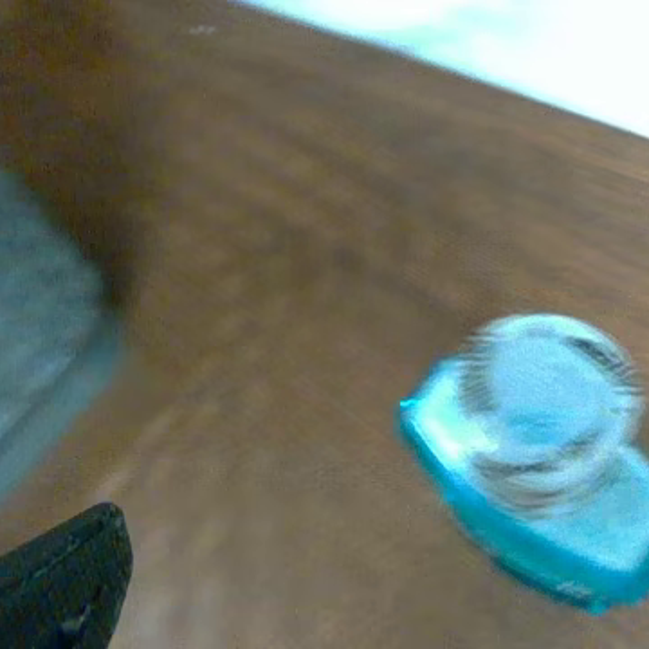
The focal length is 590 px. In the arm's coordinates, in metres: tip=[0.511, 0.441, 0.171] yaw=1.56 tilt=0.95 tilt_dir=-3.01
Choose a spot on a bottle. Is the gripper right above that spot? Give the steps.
Bottle: pixel (518, 420)
Spot straight below the gripper: (476, 605)
Error right in the image: about 0.022 m
Error up in the image: about 0.017 m
Image right, in the arm's axes = (cos(yaw), sin(yaw)) = (cos(1.56), sin(1.56)) = (0.011, 1.000)
Image up, in the arm's axes = (-sin(yaw), cos(yaw)) = (-1.000, 0.011)
Move = error right * image right + error up * image up = 0.022 * (0.011, 1.000) + 0.017 * (-1.000, 0.011) = (-0.017, 0.022) m
New position = tip + move = (0.511, 0.441) + (-0.017, 0.022) = (0.494, 0.463) m
Distance to move = sqrt((-0.017)^2 + 0.022^2) = 0.028 m
Lined up (within 0.02 m)? 0.028 >= 0.02, so no
